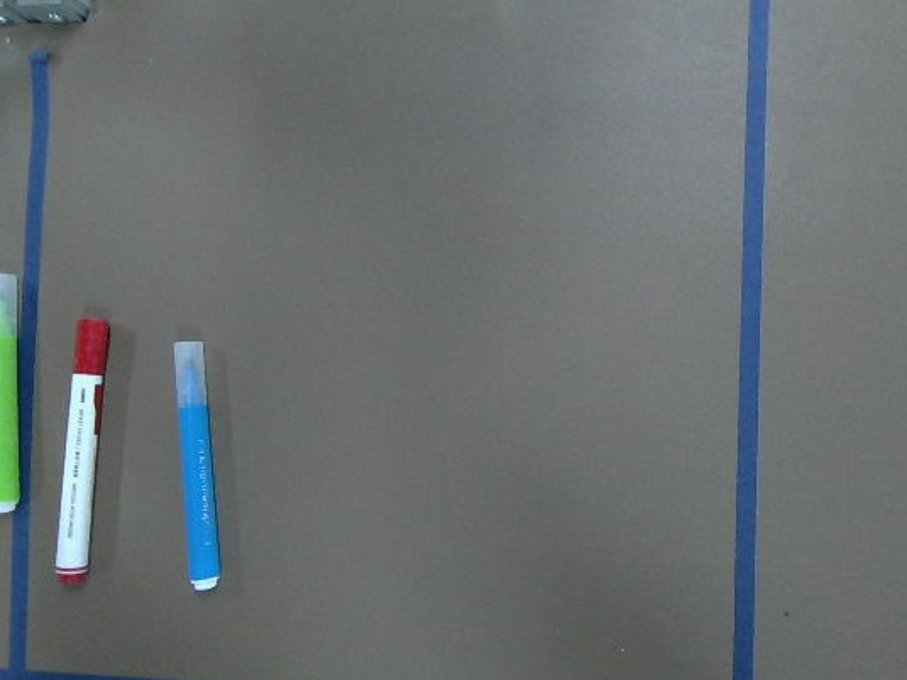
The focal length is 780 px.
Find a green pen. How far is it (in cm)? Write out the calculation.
Pixel: (2, 286)
Edge pixels: (1, 274), (3, 511)
Apparent span = √((3 - 1)² + (511 - 274)²) = 237 px
Real span ≈ 13.2 cm
Depth = focal length · real span / apparent span = 780 · 13.2 / 237 = 43.4 cm
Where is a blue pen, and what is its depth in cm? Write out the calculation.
Pixel: (202, 528)
Edge pixels: (188, 341), (205, 589)
Apparent span = √((205 - 188)² + (589 - 341)²) = 249 px
Real span ≈ 13.3 cm
Depth = focal length · real span / apparent span = 780 · 13.3 / 249 = 41.7 cm
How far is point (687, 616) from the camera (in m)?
0.401
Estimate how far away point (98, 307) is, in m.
0.440
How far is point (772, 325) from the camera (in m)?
0.405
